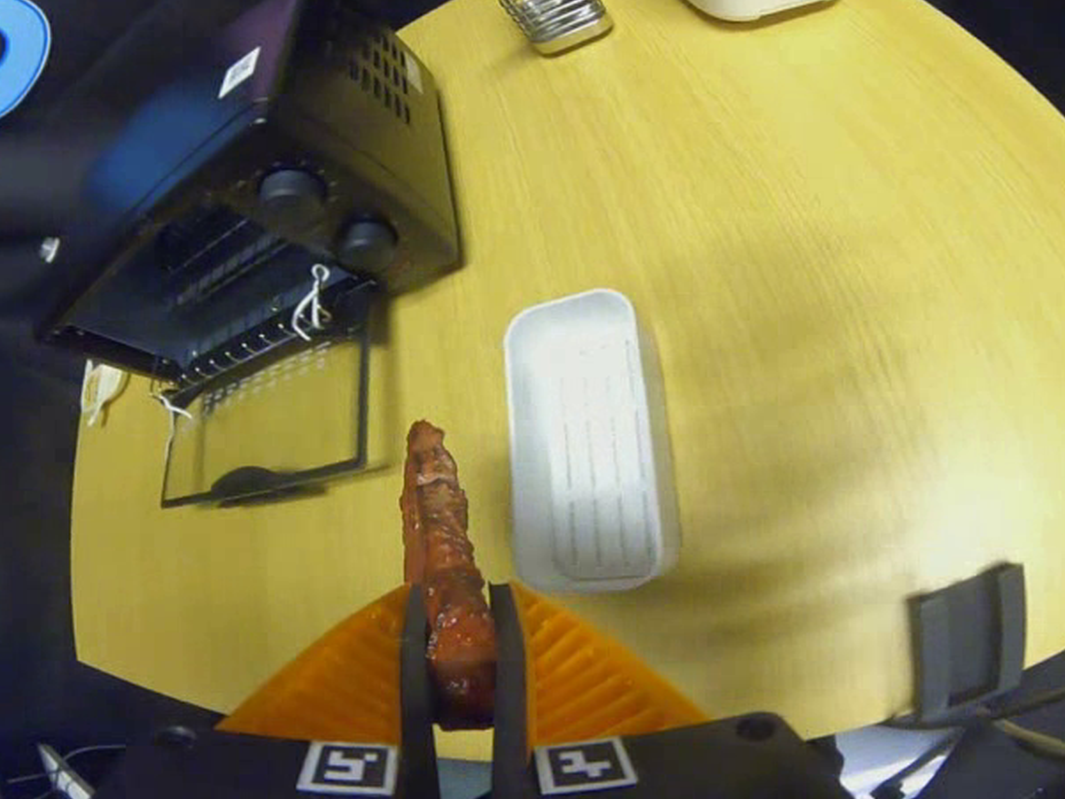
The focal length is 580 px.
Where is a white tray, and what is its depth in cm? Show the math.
Pixel: (589, 442)
Opposite edges: (509, 448), (670, 436)
Size in the image = sqrt((670 - 509)^2 + (448 - 436)^2) = 161 px
Actual size ≈ 7.9 cm
Distance from the camera = focal length * actual size / size in the image = 580 * 7.9 / 161 = 28.5 cm
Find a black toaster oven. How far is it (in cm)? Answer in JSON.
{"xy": [270, 185], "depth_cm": 28.5}
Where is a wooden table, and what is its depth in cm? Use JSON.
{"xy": [863, 282], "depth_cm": 25.2}
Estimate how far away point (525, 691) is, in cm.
8.5
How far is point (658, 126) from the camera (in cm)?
36.1
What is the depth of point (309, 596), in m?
0.388
